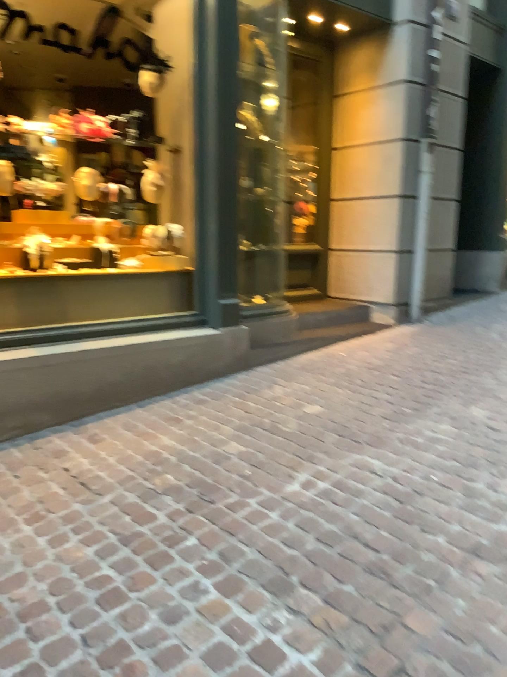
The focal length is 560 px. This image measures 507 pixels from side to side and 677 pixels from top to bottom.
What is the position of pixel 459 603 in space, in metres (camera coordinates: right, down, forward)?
(0.62, 0.82, 1.70)

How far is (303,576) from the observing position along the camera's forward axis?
1866 millimetres

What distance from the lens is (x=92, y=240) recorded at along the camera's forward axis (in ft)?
12.9

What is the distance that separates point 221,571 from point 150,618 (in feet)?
0.96

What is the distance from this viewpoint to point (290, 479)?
8.24 feet

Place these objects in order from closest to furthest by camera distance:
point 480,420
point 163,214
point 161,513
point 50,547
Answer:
point 50,547
point 161,513
point 480,420
point 163,214

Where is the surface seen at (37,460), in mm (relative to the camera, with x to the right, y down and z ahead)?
(-1066, 638, 2789)

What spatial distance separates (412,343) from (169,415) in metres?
2.18

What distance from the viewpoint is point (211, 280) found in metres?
3.86

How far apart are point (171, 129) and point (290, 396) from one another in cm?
215

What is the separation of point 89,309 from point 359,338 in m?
2.22

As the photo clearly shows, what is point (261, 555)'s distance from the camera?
1986 mm

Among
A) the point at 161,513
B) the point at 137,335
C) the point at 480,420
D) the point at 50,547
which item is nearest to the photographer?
the point at 50,547

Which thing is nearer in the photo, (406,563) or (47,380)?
(406,563)

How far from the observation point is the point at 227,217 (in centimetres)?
384

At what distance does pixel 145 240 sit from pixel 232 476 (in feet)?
7.12

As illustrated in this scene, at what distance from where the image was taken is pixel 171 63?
4.05 meters

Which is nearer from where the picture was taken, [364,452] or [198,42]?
[364,452]

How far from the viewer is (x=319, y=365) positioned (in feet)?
13.4

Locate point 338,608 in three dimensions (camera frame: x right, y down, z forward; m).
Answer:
(0.26, 0.84, 1.72)

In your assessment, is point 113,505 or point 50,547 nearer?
point 50,547

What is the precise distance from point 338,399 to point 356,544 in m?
1.47

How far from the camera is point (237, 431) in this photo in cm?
305
